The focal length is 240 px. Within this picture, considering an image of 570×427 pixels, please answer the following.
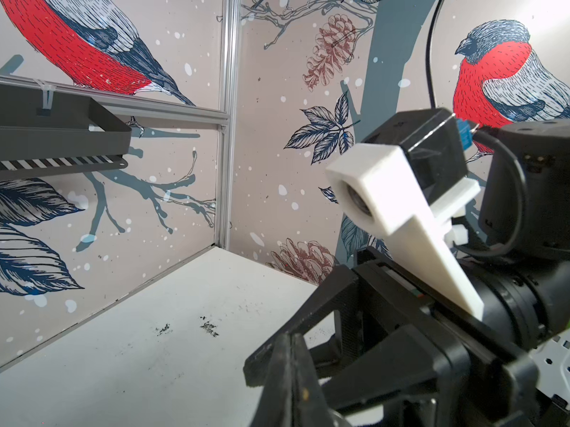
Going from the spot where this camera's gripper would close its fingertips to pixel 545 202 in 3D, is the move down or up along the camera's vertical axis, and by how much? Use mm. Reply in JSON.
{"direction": "up", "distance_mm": 54}

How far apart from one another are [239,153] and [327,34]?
0.403m

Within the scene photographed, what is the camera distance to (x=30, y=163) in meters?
0.296

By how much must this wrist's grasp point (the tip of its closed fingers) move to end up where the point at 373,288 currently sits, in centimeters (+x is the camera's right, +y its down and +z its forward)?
(4.8, -1.1, 3.6)

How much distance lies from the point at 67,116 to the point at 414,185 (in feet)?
1.728

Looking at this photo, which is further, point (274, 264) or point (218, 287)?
point (274, 264)

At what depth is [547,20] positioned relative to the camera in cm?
43.1

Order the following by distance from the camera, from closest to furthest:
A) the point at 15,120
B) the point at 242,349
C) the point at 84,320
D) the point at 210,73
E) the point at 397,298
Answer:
the point at 397,298
the point at 15,120
the point at 242,349
the point at 84,320
the point at 210,73

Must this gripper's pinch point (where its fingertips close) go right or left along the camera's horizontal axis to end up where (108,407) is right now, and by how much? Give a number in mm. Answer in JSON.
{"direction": "left", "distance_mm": 268}

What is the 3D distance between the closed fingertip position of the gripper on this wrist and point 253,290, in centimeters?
60.1

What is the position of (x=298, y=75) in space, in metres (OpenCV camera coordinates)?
(0.038, -0.351, 0.647)

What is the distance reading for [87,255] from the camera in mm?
527

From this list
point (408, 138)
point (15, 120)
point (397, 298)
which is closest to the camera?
point (408, 138)

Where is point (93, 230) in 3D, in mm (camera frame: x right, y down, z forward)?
(-412, 33, 527)

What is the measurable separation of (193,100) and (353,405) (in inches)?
29.04

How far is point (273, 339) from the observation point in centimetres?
13.2

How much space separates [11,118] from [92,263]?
0.991ft

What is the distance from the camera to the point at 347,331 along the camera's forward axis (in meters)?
0.149

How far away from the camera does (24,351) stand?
1.499 feet

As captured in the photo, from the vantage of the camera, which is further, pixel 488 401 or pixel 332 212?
pixel 332 212

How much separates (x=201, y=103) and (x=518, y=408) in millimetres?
781

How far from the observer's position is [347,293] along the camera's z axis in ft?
0.462

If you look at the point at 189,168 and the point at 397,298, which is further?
the point at 189,168

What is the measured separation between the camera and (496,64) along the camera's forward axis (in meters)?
0.474

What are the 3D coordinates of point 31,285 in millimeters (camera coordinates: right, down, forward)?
(-464, 124, 451)

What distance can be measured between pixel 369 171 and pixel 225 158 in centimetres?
77.4

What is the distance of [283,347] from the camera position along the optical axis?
0.085 metres
